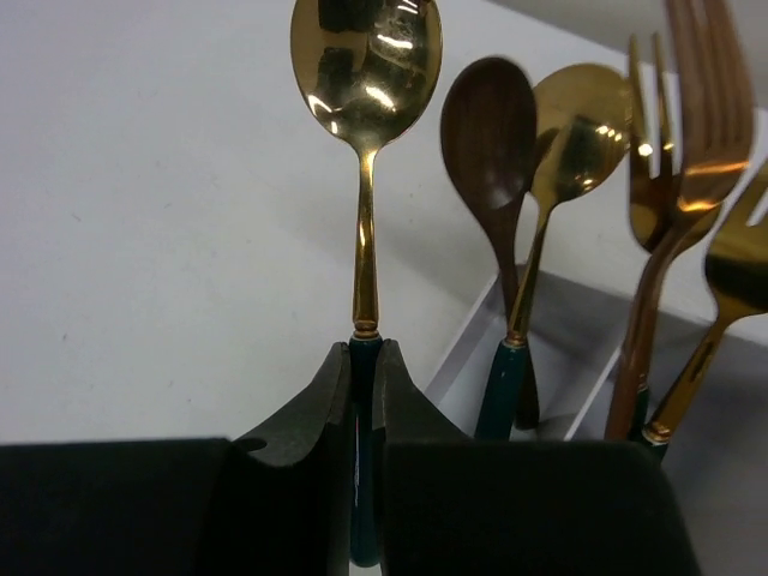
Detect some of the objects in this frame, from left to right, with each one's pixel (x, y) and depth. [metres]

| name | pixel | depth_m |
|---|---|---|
| brown wooden spoon | [489, 124] | 0.146 |
| gold fork | [652, 199] | 0.123 |
| gold fork | [715, 89] | 0.107 |
| white utensil tray | [715, 465] | 0.203 |
| gold fork | [736, 263] | 0.123 |

